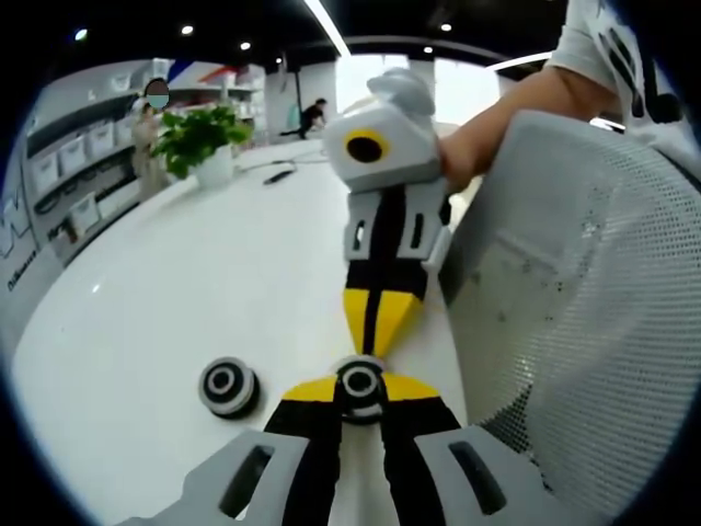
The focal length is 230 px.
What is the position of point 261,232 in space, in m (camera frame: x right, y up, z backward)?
(-0.139, 0.053, -0.317)

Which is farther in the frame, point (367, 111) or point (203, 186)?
point (203, 186)

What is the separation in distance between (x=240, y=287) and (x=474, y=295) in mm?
237

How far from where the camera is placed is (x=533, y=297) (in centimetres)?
14.6

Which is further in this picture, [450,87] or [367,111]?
[450,87]

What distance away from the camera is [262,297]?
209 millimetres

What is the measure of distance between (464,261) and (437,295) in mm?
57

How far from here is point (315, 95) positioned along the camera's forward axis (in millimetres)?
3590

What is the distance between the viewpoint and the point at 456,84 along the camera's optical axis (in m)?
3.470

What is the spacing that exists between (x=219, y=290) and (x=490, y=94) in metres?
5.755

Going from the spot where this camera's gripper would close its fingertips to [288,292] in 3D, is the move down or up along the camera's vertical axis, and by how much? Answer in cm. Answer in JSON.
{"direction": "up", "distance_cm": 3.7}

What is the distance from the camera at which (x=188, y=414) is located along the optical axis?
4.30 inches

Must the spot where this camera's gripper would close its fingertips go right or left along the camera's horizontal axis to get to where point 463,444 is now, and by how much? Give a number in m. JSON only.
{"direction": "right", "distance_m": 0.030}

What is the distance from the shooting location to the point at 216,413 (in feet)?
0.350

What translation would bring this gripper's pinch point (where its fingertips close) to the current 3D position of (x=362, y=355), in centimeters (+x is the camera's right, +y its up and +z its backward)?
(0.0, 0.5, -2.4)

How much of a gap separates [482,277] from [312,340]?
165 millimetres

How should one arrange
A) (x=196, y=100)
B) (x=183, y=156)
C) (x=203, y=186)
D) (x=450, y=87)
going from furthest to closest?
(x=450, y=87) → (x=196, y=100) → (x=203, y=186) → (x=183, y=156)

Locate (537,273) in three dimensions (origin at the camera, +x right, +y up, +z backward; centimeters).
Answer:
(14.6, -0.3, -14.7)

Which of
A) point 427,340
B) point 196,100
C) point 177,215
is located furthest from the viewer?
point 196,100

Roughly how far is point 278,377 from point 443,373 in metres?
0.113

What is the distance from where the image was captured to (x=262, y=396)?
13.0cm

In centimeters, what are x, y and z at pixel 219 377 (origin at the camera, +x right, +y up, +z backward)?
(-8.8, -6.9, -11.9)

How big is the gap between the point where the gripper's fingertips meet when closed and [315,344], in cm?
6.0

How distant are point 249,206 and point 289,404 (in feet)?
1.417

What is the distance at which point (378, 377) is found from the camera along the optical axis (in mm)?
123

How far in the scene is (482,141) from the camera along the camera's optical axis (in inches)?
7.62

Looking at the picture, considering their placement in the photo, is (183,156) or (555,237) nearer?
(555,237)
